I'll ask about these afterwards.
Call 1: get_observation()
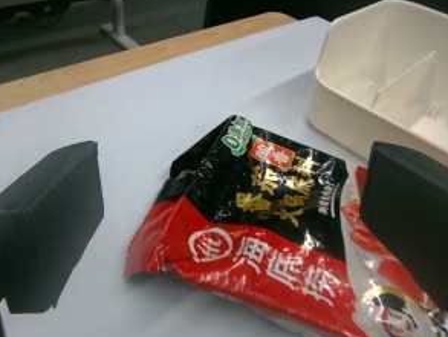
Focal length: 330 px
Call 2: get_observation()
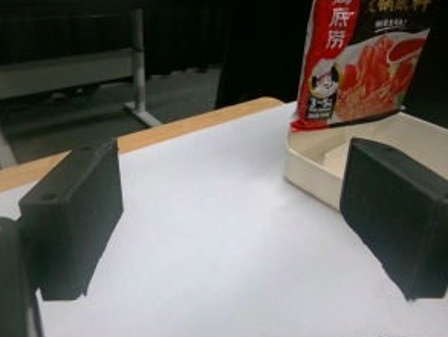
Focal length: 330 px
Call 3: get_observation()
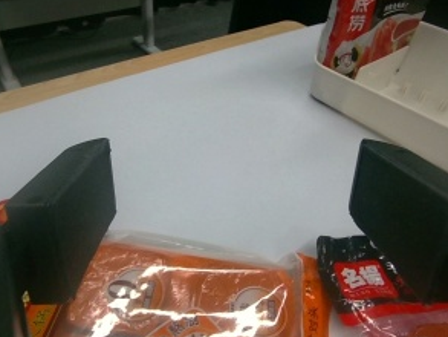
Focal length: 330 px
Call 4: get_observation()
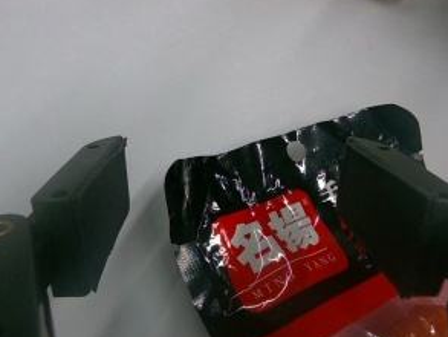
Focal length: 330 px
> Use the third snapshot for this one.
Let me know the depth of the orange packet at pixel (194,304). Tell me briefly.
It's roughly 21 cm from the lens.
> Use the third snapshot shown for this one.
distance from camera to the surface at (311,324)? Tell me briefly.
Maybe 22 cm.
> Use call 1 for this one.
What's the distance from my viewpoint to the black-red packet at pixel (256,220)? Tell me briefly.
Depth: 21 cm.
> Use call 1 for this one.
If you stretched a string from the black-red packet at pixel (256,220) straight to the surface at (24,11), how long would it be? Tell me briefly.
I'd say 205 cm.
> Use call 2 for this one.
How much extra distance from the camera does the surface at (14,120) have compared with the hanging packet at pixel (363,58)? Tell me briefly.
It's 141 cm farther away.
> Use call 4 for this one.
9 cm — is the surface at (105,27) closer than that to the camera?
nope
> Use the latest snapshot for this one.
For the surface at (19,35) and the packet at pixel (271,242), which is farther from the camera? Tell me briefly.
The surface at (19,35).
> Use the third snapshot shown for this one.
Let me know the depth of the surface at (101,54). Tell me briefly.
Depth: 183 cm.
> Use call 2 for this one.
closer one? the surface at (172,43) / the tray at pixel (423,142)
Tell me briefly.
The tray at pixel (423,142), by the look of it.
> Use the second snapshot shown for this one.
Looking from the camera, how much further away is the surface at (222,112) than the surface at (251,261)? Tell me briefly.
Around 31 cm, I think.
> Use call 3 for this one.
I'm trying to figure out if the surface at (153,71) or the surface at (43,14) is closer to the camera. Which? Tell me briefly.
The surface at (153,71) is closer to the camera.
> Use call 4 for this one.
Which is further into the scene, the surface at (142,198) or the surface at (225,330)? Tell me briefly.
The surface at (142,198) is the farther one.
